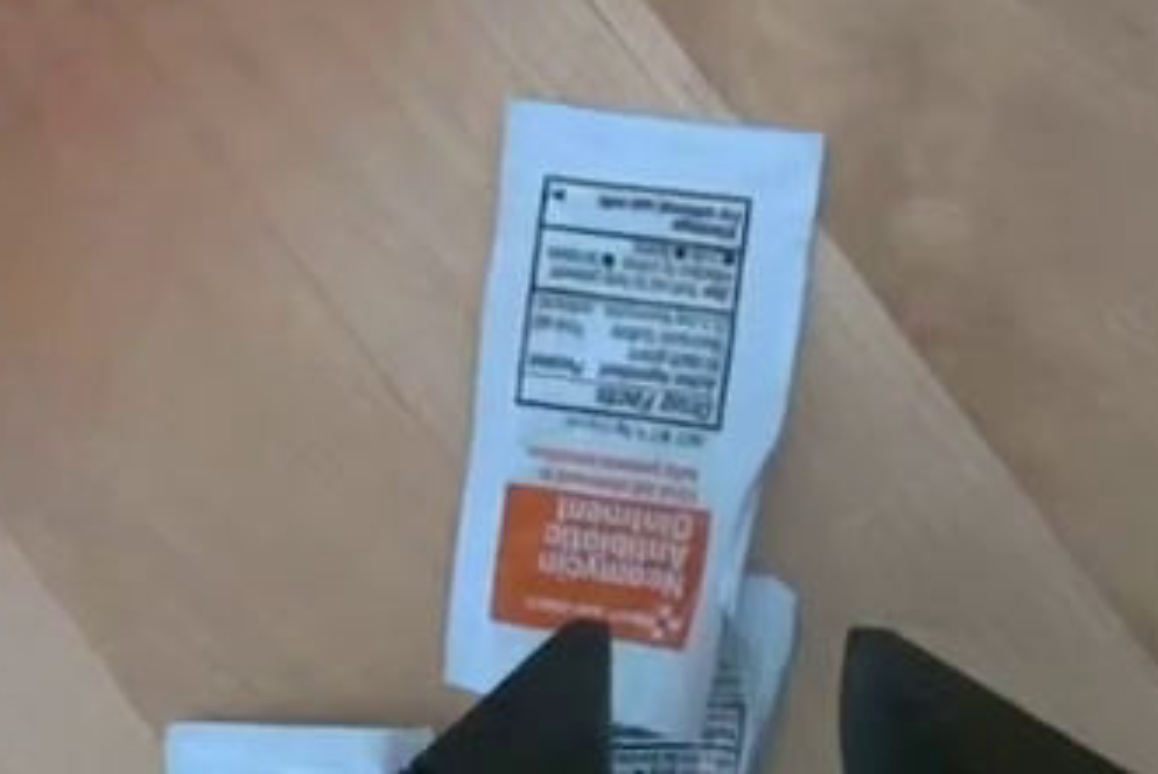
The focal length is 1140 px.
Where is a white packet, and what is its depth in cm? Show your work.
Location: (659, 211)
Edges: (475, 401), (778, 437)
Apparent size = √((778 − 475)² + (437 − 401)²) = 305 px
Physical size ≈ 3.2 cm
Distance from the camera = focal length × physical size ÷ apparent size = 1140 × 3.2 ÷ 305 = 12.0 cm
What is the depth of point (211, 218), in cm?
12.4
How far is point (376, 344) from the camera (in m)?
0.122
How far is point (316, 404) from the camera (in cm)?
12.3
